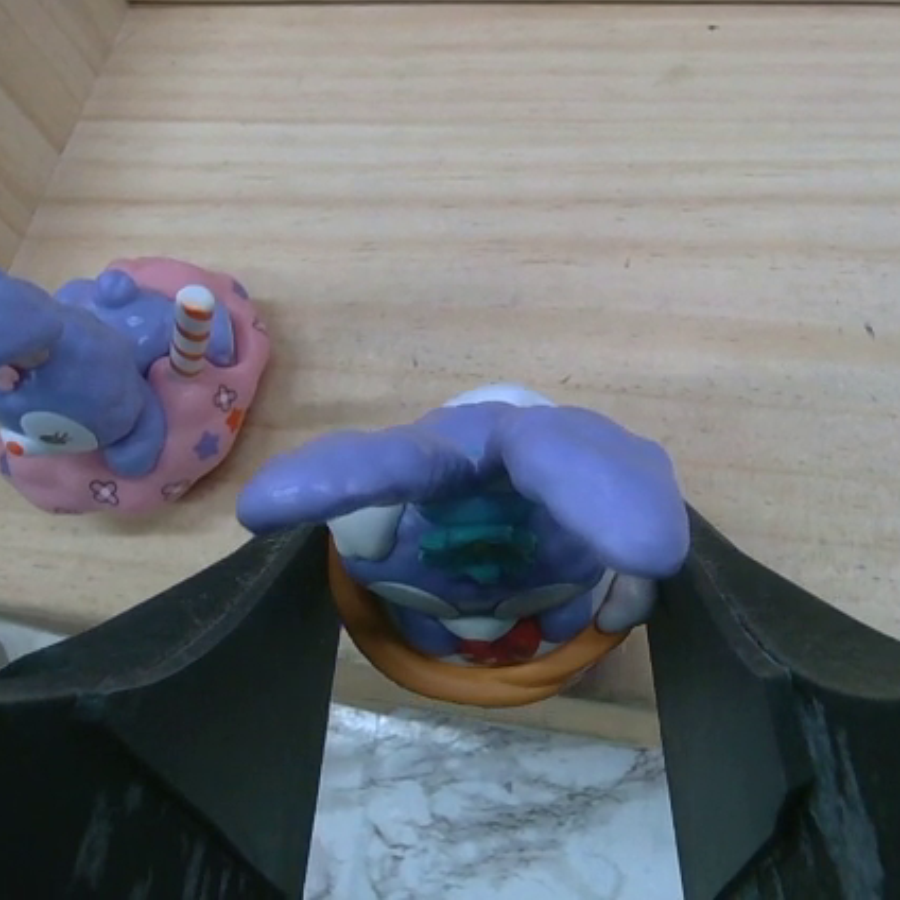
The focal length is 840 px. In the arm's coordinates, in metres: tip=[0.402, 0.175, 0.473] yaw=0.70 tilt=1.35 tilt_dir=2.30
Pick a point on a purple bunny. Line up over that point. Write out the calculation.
Purple bunny: at (504, 512)
Where the gripper would land: (520, 551)
Error right in the image ≈ 0.010 m
Error up in the image ≈ -0.019 m, after correcting for the viewing angle (in raw pixels, the point is above the landing spot)
Image right, in the arm's axes = (cos(yaw), sin(yaw)) = (cos(0.70), sin(0.70)) = (0.765, 0.644)
Image up, in the arm's axes = (-sin(yaw), cos(yaw)) = (-0.644, 0.765)
Move = error right × image right + error up × image up = 0.010 × (0.765, 0.644) + (-0.019) × (-0.644, 0.765) = (0.020, -0.008) m
Target = tip + move = (0.402, 0.175) + (0.020, -0.008) = (0.422, 0.167) m
Distance to move = √(0.020² + (-0.008)²) = 0.022 m
Lined up before the move (within 0.02 m)? 0.022 ≥ 0.02, so no
